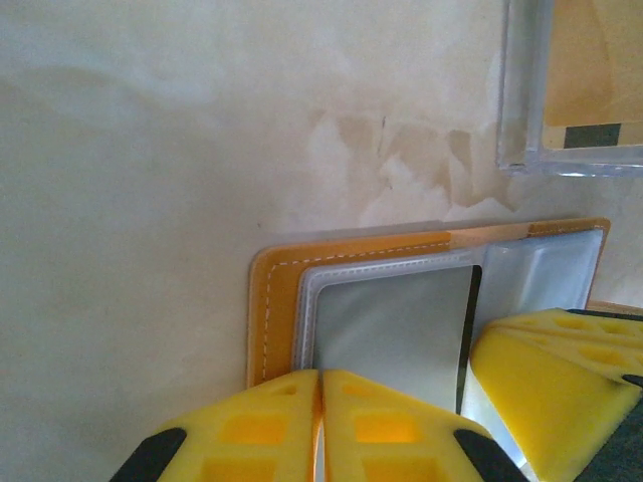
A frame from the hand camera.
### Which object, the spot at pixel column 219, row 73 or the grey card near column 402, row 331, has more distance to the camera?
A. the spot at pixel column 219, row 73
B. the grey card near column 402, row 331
B. the grey card near column 402, row 331

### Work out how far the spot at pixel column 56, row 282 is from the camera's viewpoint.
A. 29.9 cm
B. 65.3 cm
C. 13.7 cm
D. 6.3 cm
D. 6.3 cm

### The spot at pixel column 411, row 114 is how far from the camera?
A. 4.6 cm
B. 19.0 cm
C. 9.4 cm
C. 9.4 cm

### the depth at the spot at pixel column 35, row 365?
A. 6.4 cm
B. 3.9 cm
A. 6.4 cm

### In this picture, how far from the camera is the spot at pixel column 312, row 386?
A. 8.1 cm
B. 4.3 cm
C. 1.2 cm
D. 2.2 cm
A. 8.1 cm

